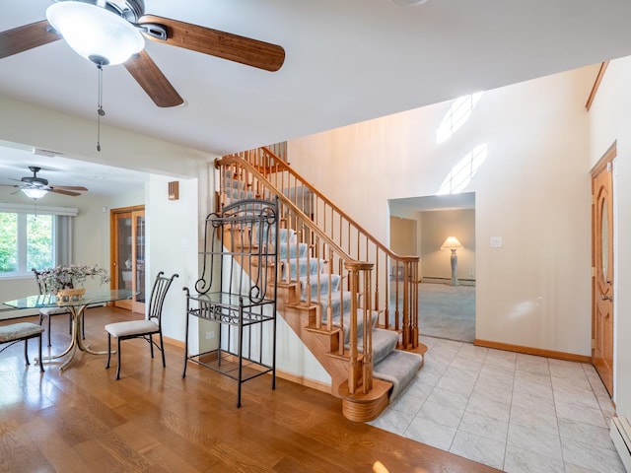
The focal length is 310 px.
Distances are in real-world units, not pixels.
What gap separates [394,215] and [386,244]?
4.68 ft

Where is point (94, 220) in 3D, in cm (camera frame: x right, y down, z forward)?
(-469, -34, 657)

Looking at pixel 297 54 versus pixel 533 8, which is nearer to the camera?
pixel 533 8

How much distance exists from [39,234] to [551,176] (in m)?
8.45

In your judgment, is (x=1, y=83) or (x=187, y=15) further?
(x=1, y=83)

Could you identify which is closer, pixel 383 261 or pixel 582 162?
pixel 582 162

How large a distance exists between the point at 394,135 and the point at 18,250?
6.95 metres

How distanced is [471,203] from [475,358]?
139 inches

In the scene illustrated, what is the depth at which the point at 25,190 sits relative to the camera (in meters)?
4.38

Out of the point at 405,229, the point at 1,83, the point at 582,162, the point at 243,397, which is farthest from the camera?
the point at 405,229

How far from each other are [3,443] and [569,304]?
17.3 feet

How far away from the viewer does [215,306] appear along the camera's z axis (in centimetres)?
313

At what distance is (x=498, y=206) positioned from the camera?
4027 mm

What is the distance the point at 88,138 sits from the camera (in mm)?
2725

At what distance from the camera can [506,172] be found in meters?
3.97

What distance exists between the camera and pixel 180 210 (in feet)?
12.5

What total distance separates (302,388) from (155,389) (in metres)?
1.35

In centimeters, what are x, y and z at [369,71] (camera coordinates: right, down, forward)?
(34, -104, 195)

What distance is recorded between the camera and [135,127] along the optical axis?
290cm

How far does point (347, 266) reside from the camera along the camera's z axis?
96.6 inches

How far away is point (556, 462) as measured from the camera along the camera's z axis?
1916 millimetres

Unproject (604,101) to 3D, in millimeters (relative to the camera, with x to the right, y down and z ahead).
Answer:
(2633, -1233, 2820)

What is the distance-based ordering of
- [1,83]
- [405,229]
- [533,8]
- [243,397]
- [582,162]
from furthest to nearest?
[405,229] → [582,162] → [243,397] → [1,83] → [533,8]
